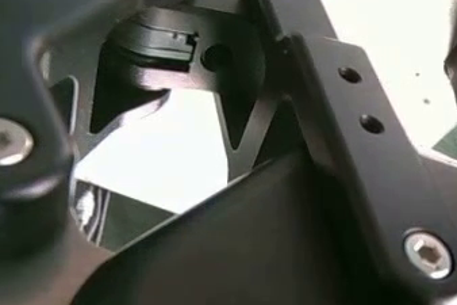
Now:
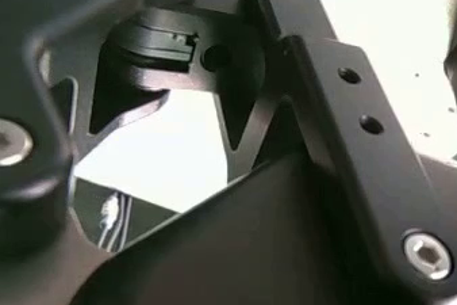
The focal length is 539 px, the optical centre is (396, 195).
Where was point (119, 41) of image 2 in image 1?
on the gripper
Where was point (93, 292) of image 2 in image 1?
on the gripper
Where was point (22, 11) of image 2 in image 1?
on the gripper
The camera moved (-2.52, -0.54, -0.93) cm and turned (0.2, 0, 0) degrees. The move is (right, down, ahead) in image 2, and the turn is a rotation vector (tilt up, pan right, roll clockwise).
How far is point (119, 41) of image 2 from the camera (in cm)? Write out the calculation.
Match in image 1: it moves with the camera, so can't triangulate
Depth ~ 10.6 cm
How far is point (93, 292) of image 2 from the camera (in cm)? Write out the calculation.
Match in image 1: it moves with the camera, so can't triangulate
Depth ~ 6.1 cm
